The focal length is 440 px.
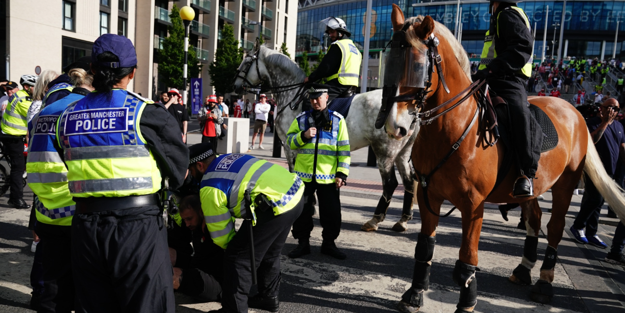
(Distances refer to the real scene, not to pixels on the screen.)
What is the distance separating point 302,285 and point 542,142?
8.73 feet

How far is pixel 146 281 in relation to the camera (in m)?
2.38

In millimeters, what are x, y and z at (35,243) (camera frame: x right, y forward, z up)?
(-3016, 4820, -945)

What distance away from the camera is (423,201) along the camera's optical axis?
400 cm

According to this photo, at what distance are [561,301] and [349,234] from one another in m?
2.74

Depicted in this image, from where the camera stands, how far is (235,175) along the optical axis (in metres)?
3.36

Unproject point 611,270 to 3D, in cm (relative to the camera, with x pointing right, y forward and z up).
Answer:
(367, 542, -140)

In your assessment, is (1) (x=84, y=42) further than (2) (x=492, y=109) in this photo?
Yes

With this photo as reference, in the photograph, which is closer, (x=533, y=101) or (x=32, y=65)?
(x=533, y=101)

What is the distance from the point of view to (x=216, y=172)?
3430mm

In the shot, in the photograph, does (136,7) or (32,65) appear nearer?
(32,65)

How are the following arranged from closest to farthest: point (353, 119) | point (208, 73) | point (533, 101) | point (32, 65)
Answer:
point (533, 101) < point (353, 119) < point (32, 65) < point (208, 73)

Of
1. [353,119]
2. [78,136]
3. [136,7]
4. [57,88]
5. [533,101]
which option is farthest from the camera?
[136,7]

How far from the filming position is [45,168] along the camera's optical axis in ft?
10.4

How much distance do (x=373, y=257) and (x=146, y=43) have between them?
122 ft

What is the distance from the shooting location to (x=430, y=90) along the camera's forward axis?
10.9 ft

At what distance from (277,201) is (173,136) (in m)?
1.13

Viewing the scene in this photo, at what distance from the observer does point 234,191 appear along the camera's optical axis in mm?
3314

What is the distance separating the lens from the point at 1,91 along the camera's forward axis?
44.3ft

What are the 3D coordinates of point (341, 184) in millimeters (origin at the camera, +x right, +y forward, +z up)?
(338, 5234, -327)

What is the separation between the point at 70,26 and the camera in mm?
31172

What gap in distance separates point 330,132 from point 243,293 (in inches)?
95.0

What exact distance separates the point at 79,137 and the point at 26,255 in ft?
11.3
